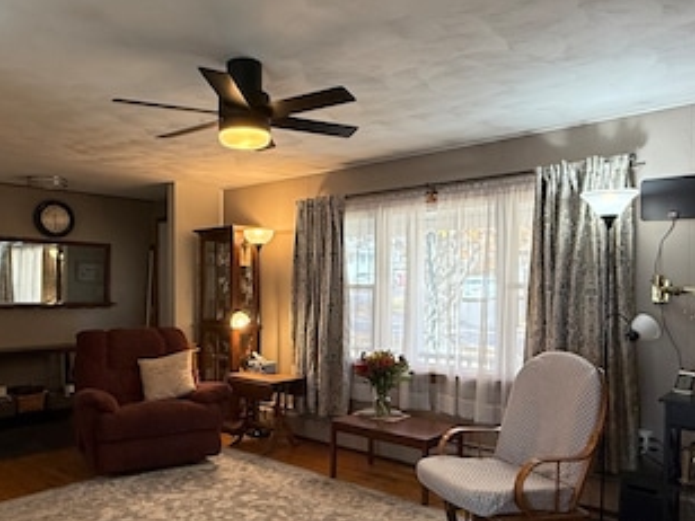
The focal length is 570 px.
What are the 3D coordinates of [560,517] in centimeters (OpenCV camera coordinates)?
(99, 122, 265)

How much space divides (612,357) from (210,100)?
2818mm

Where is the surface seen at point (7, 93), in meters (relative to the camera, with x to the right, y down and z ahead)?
(-1.87, -0.90, 3.12)

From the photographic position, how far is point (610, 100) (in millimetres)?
3374

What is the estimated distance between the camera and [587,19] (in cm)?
239

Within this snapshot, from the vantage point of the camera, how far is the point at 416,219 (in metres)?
4.60

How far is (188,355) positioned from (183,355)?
4 centimetres

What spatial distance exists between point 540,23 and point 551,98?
0.96m

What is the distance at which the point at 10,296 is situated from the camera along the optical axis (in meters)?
5.79

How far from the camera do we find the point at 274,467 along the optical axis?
4287mm

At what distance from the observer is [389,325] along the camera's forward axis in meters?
4.70

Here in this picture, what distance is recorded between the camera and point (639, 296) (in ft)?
11.7

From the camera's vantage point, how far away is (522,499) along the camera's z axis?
2.61 metres

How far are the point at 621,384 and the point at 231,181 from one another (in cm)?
396

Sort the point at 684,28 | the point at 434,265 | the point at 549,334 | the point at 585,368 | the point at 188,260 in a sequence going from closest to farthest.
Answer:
the point at 684,28, the point at 585,368, the point at 549,334, the point at 434,265, the point at 188,260

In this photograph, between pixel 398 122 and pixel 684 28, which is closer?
pixel 684 28

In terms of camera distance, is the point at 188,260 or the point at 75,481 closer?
the point at 75,481

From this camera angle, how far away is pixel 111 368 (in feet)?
14.4

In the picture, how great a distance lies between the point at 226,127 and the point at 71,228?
14.6 feet

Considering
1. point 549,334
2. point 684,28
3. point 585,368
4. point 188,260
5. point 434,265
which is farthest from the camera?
point 188,260

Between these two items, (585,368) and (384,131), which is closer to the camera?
(585,368)

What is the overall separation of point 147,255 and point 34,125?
338 cm

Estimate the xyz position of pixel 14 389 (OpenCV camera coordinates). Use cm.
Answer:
(-343, 133, 562)
